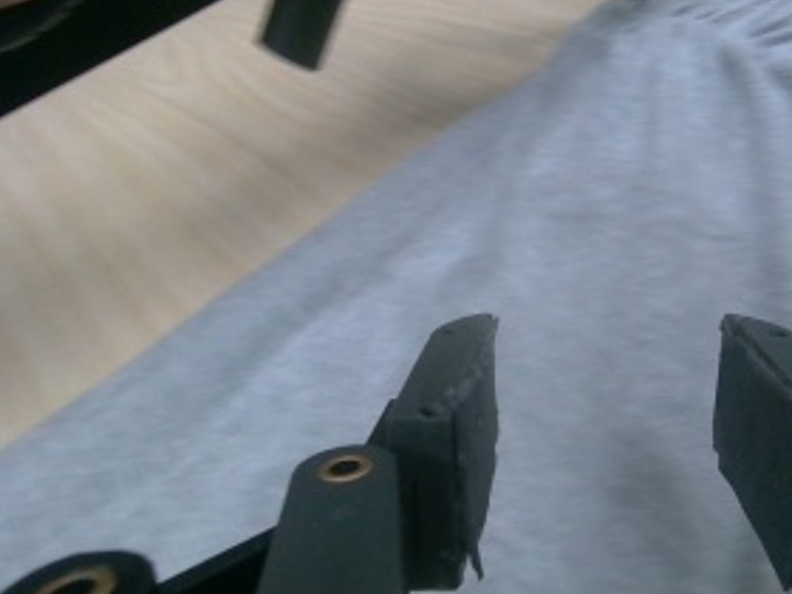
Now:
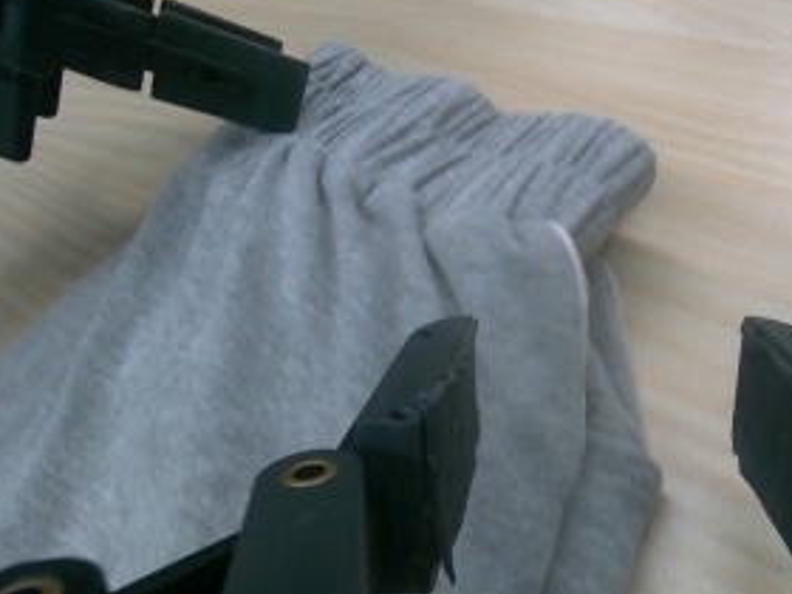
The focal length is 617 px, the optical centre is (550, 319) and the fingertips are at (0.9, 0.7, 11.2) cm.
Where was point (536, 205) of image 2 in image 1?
out of view
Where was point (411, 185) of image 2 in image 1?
out of view
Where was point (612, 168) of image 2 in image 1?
out of view
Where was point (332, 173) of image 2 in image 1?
[730, 41]
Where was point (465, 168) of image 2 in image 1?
out of view
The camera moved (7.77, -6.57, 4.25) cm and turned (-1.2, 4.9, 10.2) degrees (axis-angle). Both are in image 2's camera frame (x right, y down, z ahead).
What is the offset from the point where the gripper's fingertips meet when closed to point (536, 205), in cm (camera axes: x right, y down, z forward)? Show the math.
In image 1: out of view, so can't triangulate
Depth by eye ≈ 14.3 cm
Right of the camera = (x - centre x) × depth / focal length = (536 - 550) × 14.3 / 617 = -0.3 cm
Down from the camera = (y - centre y) × depth / focal length = (205 - 319) × 14.3 / 617 = -2.6 cm
Offset = (right, down, depth) - fingertips = (-0.3, -2.6, 14.3) - (0.9, 0.7, 11.2) = (-1.2, -3.3, 3.1) cm
Would the fingertips close on that exact spot? no
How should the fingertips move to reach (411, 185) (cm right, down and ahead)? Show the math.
In image 1: out of view, so can't triangulate
Depth by eye ≈ 16.7 cm
Right of the camera = (x - centre x) × depth / focal length = (411 - 550) × 16.7 / 617 = -3.8 cm
Down from the camera = (y - centre y) × depth / focal length = (185 - 319) × 16.7 / 617 = -3.6 cm
Offset = (right, down, depth) - fingertips = (-3.8, -3.6, 16.7) - (0.9, 0.7, 11.2) = (-4.7, -4.3, 5.5) cm
Would the fingertips close on that exact spot? no
